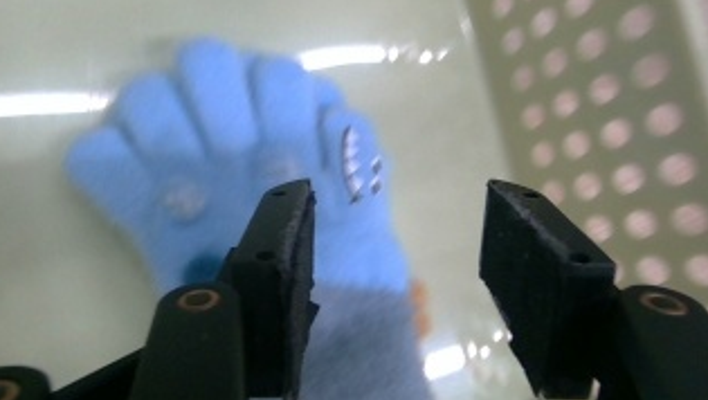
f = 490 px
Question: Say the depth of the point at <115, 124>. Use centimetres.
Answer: 14.8 centimetres

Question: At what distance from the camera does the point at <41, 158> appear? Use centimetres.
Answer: 14.5 centimetres

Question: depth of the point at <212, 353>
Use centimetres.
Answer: 5.8 centimetres

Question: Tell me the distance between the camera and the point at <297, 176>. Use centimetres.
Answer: 15.2 centimetres

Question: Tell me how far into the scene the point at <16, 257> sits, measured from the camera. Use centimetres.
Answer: 14.0 centimetres

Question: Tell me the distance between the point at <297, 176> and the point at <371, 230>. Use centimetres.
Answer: 2.9 centimetres

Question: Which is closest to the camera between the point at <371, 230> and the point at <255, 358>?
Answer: The point at <255, 358>

